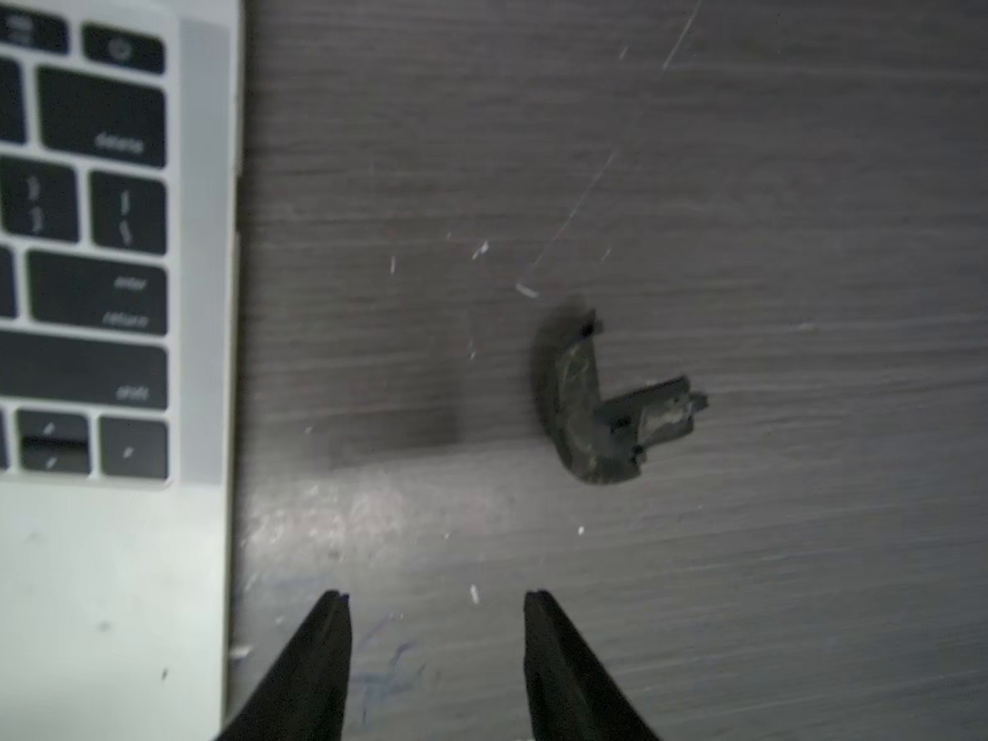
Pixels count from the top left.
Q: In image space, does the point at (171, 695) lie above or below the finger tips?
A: The point at (171, 695) appears below the finger tips in the image.
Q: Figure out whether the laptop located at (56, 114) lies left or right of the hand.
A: Left.
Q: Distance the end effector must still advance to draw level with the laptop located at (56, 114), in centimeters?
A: About 4.5 cm, forward only.
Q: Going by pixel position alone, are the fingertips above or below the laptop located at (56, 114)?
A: In the frame, the fingertips are below the laptop located at (56, 114).
